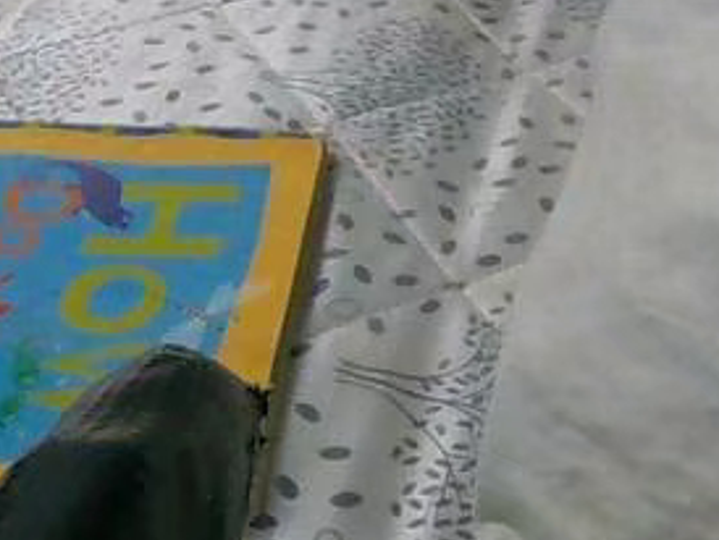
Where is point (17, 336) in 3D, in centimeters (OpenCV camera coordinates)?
(-10.3, 2.1, 34.7)

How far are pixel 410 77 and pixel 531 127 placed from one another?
58mm

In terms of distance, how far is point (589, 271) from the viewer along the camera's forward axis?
9.45 inches

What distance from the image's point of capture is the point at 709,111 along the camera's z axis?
231mm

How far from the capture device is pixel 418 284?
368 millimetres

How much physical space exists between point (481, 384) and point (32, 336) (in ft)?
0.45

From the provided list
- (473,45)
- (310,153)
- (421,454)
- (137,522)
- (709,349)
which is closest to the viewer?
(137,522)

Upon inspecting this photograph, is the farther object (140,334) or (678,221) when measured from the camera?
(140,334)

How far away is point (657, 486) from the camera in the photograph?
0.21 m

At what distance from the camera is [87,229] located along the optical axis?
0.38 meters

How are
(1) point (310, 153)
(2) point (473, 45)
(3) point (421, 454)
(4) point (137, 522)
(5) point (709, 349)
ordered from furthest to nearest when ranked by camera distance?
(2) point (473, 45) > (1) point (310, 153) > (3) point (421, 454) > (5) point (709, 349) > (4) point (137, 522)

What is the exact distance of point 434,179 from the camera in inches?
16.09

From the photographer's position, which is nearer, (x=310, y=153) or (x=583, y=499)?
(x=583, y=499)

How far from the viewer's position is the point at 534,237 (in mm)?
385

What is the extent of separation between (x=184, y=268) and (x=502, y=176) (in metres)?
0.12

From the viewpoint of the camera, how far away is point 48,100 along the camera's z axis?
1.478 ft

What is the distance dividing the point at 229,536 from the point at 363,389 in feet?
0.79

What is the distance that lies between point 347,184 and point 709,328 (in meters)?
0.21

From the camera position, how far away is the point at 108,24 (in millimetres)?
489

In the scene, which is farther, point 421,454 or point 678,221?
point 421,454

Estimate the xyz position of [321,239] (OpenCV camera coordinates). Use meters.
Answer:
(-0.012, -0.010, 0.383)

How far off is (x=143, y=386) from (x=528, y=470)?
0.544 ft

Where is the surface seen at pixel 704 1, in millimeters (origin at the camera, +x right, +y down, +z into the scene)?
(83, -65, 256)
